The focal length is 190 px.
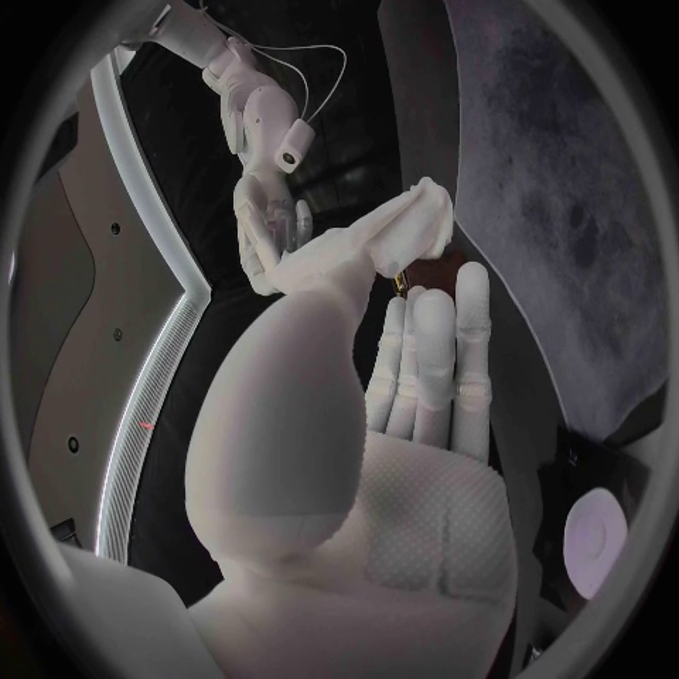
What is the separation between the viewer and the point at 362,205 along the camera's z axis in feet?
3.288

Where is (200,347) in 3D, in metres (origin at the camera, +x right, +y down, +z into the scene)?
(-0.968, 0.035, 1.099)

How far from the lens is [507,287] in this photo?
0.176 m

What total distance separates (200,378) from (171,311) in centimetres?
54.2

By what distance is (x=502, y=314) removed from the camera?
0.194 meters

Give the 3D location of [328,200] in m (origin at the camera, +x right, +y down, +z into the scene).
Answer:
(-0.077, -0.660, 1.010)

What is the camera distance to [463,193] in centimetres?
22.7

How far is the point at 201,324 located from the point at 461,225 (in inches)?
63.40

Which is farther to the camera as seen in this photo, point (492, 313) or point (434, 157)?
point (434, 157)

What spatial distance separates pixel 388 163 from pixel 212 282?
1512 mm

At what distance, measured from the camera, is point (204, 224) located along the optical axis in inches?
41.65

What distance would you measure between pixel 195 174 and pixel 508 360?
156.3cm

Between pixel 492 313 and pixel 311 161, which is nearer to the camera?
pixel 492 313

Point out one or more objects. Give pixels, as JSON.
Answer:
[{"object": "mask", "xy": [403, 234]}]

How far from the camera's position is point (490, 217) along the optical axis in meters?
0.180

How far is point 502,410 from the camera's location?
8.21 inches

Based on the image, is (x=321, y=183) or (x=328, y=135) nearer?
(x=328, y=135)

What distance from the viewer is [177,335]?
1106 mm
